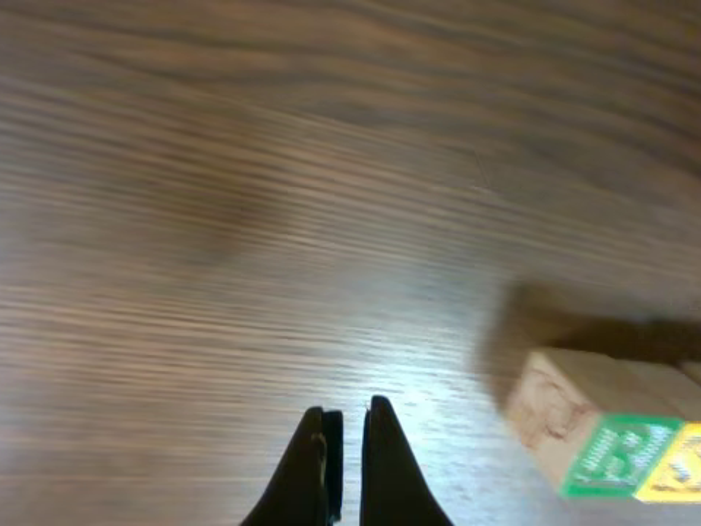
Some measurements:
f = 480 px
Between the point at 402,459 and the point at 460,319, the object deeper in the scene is the point at 460,319.
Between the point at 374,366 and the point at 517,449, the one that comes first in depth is the point at 374,366.
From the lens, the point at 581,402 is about 129 mm away.
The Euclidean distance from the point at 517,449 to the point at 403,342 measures 69 mm.
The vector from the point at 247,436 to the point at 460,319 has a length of 71 mm.
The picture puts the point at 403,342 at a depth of 138 mm.
